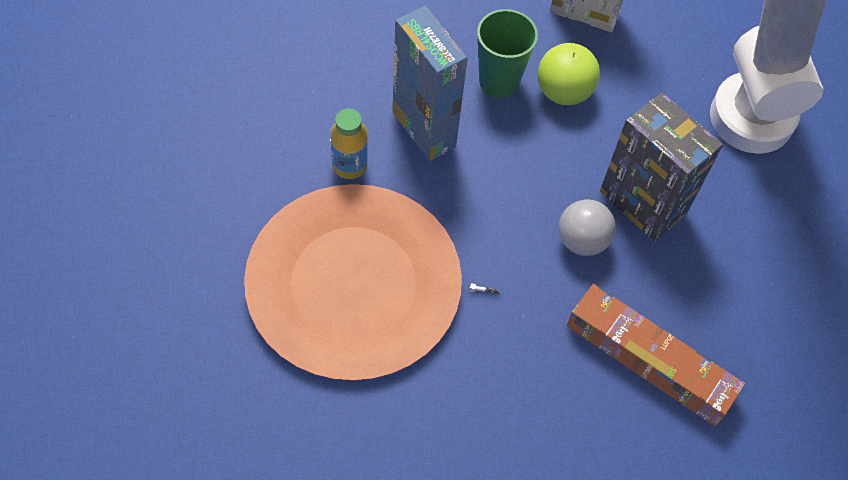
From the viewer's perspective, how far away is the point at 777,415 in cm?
122.4

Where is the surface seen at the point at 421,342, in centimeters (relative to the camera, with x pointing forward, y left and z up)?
(123.2, 0.3, -11.6)

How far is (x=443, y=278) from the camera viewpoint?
1.272m

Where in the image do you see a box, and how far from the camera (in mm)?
[428,82], 1234 mm

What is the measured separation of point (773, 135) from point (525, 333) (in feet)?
1.348

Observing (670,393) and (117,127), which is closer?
(670,393)

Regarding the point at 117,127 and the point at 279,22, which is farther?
the point at 279,22

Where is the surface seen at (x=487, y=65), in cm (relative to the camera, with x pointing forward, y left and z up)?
(135.0, -7.9, 21.6)

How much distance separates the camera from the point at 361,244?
1.297m

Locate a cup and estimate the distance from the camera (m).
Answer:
(508, 41), 1.391 m

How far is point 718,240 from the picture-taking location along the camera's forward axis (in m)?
1.325

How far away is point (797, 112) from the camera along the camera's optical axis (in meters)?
1.325

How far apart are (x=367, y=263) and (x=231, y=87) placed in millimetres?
309

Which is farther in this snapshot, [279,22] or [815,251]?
[279,22]

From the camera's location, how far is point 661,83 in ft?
4.698

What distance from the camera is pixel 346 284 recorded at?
127.1 centimetres

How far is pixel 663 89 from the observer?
1428mm

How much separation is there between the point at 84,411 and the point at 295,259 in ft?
0.950

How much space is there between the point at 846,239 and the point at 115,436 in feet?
2.924
